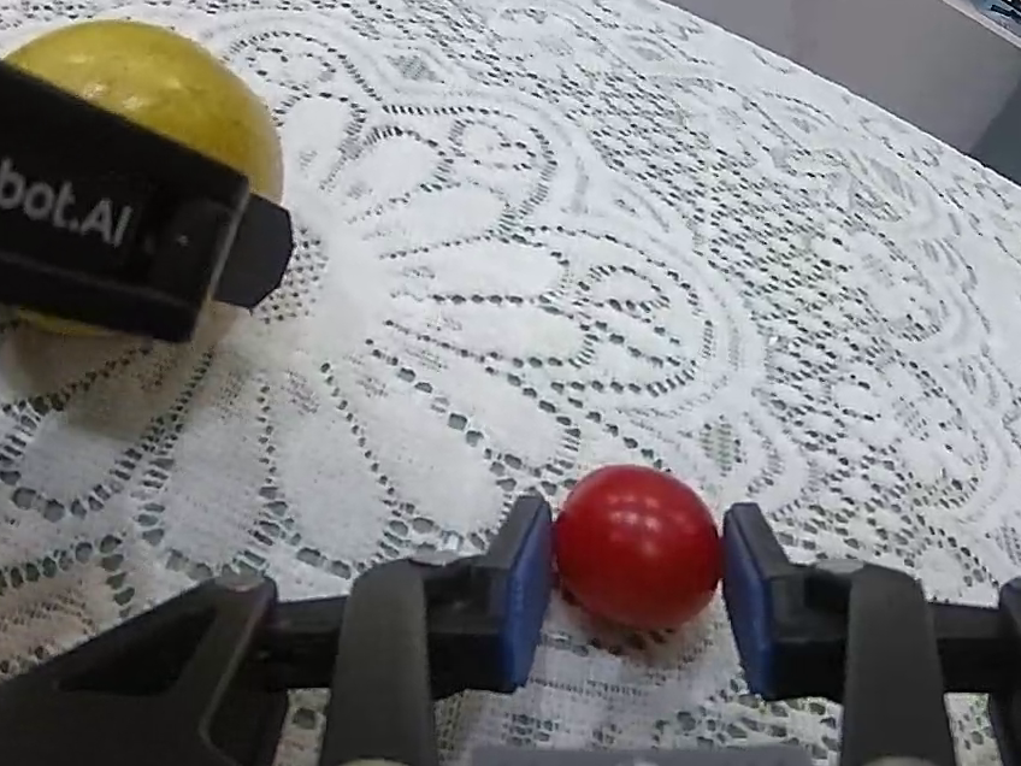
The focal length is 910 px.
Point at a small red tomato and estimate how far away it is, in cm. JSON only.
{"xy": [637, 544], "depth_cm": 15.2}
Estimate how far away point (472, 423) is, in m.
0.185
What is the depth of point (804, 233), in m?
0.309
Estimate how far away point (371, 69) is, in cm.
26.6
